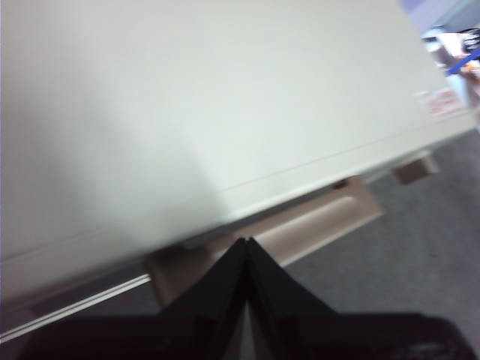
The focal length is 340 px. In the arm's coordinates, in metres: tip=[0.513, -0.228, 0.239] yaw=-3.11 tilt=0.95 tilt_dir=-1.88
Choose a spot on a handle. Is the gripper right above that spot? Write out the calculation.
Handle: at (300, 229)
Going straight down, the gripper lands at: (235, 270)
Offset right in the picture ≈ 0.040 m
Offset up in the picture ≈ 0.028 m
Picture right, in the arm's axes = (cos(yaw), sin(yaw)) = (cos(-3.11), sin(-3.11)) = (-1.000, -0.032)
Picture up, in the arm's axes = (-sin(yaw), cos(yaw)) = (0.032, -1.000)
Move = offset right * picture right + offset up * picture up = 0.040 * (-1.000, -0.032) + 0.028 * (0.032, -1.000) = (-0.039, -0.029) m
New position = tip + move = (0.513, -0.228) + (-0.039, -0.029) = (0.474, -0.257) m
Length of the move = sqrt((-0.039)^2 + (-0.029)^2) = 0.049 m
Lined up (within 0.02 m)? 0.049 >= 0.02, so no
